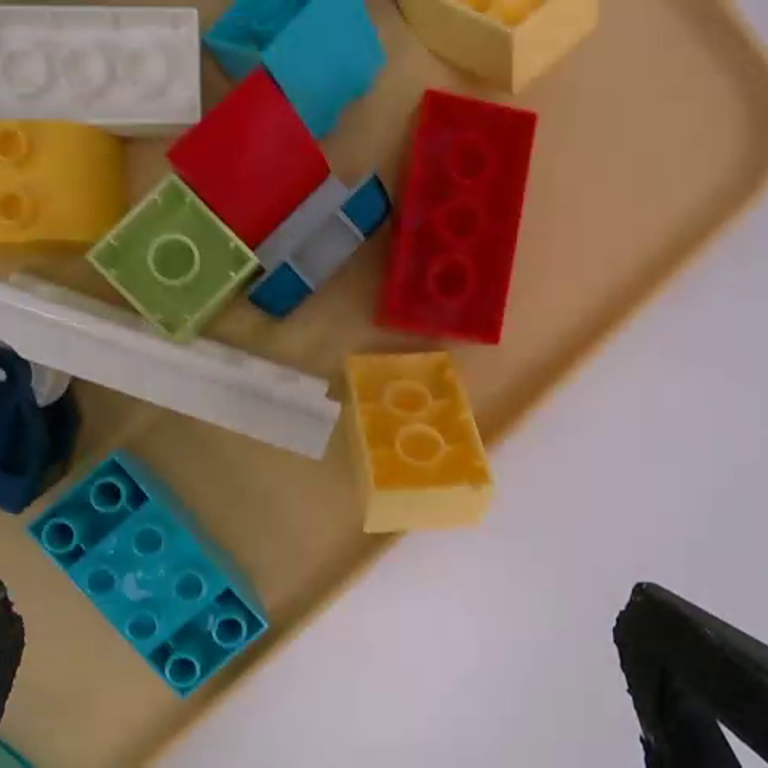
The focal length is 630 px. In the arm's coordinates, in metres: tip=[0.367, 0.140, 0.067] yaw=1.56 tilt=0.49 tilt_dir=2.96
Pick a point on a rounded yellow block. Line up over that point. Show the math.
Rounded yellow block: at (7, 181)
Where the gripper would land: (287, 511)
Error right in the image: about -0.073 m
Error up in the image: about 0.091 m
Image right, in the arm's axes = (cos(yaw), sin(yaw)) = (cos(1.56), sin(1.56)) = (0.011, 1.000)
Image up, in the arm's axes = (-sin(yaw), cos(yaw)) = (-1.000, 0.011)
Move = error right * image right + error up * image up = -0.073 * (0.011, 1.000) + 0.091 * (-1.000, 0.011) = (-0.092, -0.072) m
Target = tip + move = (0.367, 0.140) + (-0.092, -0.072) = (0.275, 0.068) m
Length of the move = sqrt((-0.092)^2 + (-0.072)^2) = 0.117 m
Lined up before moving (within 0.02 m)? 0.117 >= 0.02, so no
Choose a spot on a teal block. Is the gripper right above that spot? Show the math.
Teal block: at (148, 573)
Where the gripper would land: (287, 511)
Error right in the image: about -0.039 m
Error up in the image: about -0.012 m
Image right, in the arm's axes = (cos(yaw), sin(yaw)) = (cos(1.56), sin(1.56)) = (0.011, 1.000)
Image up, in the arm's axes = (-sin(yaw), cos(yaw)) = (-1.000, 0.011)
Move = error right * image right + error up * image up = -0.039 * (0.011, 1.000) + (-0.012) * (-1.000, 0.011) = (0.012, -0.039) m
Target = tip + move = (0.367, 0.140) + (0.012, -0.039) = (0.379, 0.101) m
Length of the move = sqrt(0.012^2 + (-0.039)^2) = 0.041 m
Lined up (within 0.02 m)? 0.041 >= 0.02, so no
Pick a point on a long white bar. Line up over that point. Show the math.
Long white bar: at (132, 354)
Where the gripper would land: (287, 511)
Error right in the image: about -0.037 m
Error up in the image: about 0.045 m
Image right, in the arm's axes = (cos(yaw), sin(yaw)) = (cos(1.56), sin(1.56)) = (0.011, 1.000)
Image up, in the arm's axes = (-sin(yaw), cos(yaw)) = (-1.000, 0.011)
Move = error right * image right + error up * image up = -0.037 * (0.011, 1.000) + 0.045 * (-1.000, 0.011) = (-0.045, -0.037) m
Target = tip + move = (0.367, 0.140) + (-0.045, -0.037) = (0.322, 0.103) m
Length of the move = sqrt((-0.045)^2 + (-0.037)^2) = 0.058 m
Lined up before moving (within 0.02 m)? 0.058 >= 0.02, so no
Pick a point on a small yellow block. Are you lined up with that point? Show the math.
Small yellow block: at (418, 445)
Where the gripper would land: (287, 511)
Error right in the image: about 0.033 m
Error up in the image: about 0.021 m
Image right, in the arm's axes = (cos(yaw), sin(yaw)) = (cos(1.56), sin(1.56)) = (0.011, 1.000)
Image up, in the arm's axes = (-sin(yaw), cos(yaw)) = (-1.000, 0.011)
Move = error right * image right + error up * image up = 0.033 * (0.011, 1.000) + 0.021 * (-1.000, 0.011) = (-0.021, 0.033) m
Target = tip + move = (0.367, 0.140) + (-0.021, 0.033) = (0.346, 0.173) m
Length of the move = sqrt((-0.021)^2 + 0.033^2) = 0.039 m
Lined up (within 0.02 m)? 0.039 >= 0.02, so no
